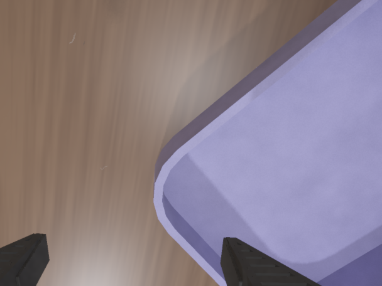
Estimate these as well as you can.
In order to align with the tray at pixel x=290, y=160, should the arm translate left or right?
right
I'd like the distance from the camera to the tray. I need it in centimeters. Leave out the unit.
21.4
